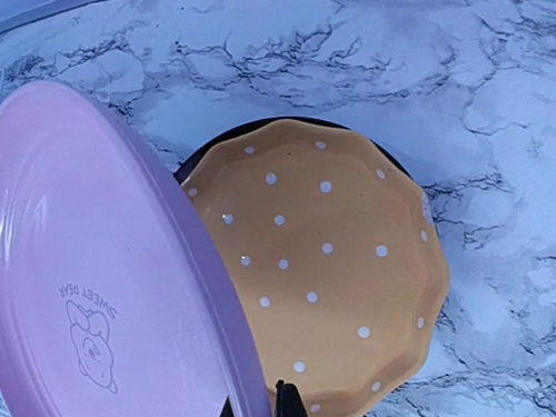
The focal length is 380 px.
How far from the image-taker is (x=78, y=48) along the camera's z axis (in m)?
0.372

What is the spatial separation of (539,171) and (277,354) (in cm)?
23.2

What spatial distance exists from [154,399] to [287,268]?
0.137 meters

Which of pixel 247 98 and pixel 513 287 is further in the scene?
pixel 247 98

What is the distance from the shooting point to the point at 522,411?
0.751ft

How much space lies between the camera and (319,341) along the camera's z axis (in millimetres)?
231

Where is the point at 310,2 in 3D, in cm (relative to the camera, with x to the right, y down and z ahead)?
(3.1, -17.8, 30.0)

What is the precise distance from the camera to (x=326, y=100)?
290 mm

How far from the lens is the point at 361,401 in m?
0.208

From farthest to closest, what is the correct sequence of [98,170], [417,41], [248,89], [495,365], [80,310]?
1. [248,89]
2. [417,41]
3. [495,365]
4. [80,310]
5. [98,170]

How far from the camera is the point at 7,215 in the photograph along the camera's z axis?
154mm

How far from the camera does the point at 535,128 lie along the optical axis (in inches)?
9.62

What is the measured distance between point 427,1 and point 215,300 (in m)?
0.311

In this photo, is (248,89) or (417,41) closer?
(417,41)

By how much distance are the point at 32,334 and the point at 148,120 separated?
0.226 m

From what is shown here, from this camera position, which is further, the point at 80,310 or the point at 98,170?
the point at 80,310

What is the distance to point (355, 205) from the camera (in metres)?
0.232

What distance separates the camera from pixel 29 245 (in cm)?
15.2

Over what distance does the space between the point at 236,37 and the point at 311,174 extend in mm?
159

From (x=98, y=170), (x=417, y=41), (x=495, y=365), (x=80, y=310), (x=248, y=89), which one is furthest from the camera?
(x=248, y=89)

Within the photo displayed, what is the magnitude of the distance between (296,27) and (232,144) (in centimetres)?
13.0

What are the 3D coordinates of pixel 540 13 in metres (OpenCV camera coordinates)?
(0.226, -0.163, 0.244)

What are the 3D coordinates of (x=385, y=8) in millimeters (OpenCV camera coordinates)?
(92, -166, 282)
